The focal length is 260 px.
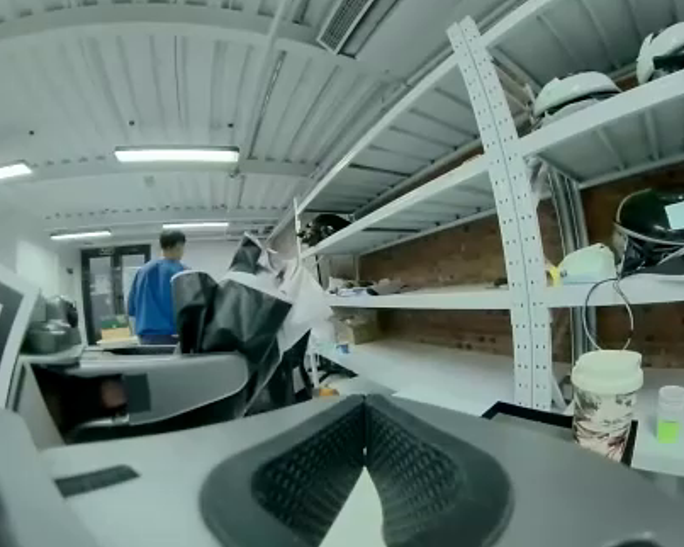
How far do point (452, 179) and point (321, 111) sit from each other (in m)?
2.212

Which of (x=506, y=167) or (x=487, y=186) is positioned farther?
(x=487, y=186)

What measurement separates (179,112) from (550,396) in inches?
130.86

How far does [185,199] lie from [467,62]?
496.3cm

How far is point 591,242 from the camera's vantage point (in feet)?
2.718

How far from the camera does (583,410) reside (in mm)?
207

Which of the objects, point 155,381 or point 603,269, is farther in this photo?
point 603,269

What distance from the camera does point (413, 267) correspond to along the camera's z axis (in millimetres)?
1970

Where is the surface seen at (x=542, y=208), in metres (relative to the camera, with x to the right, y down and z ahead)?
(0.993, -0.332, 1.038)

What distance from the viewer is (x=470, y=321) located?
4.933ft

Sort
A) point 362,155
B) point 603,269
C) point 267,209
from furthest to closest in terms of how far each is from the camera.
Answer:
point 267,209
point 362,155
point 603,269

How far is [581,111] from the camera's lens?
0.403 m

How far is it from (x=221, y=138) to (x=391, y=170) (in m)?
2.174

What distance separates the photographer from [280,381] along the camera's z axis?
58.62 inches

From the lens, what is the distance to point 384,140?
1.286 metres

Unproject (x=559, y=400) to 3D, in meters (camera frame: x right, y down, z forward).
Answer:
(0.812, 0.488, 0.714)

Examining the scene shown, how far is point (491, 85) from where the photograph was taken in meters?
0.614

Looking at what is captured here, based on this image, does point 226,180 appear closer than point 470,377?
No

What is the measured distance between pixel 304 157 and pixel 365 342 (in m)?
2.611

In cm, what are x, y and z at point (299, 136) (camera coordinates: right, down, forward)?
(-52.7, -162.1, 284.7)

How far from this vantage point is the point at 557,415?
1.215 ft

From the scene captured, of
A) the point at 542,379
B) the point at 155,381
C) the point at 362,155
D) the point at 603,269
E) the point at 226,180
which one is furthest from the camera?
the point at 226,180

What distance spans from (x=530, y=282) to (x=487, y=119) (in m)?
0.512
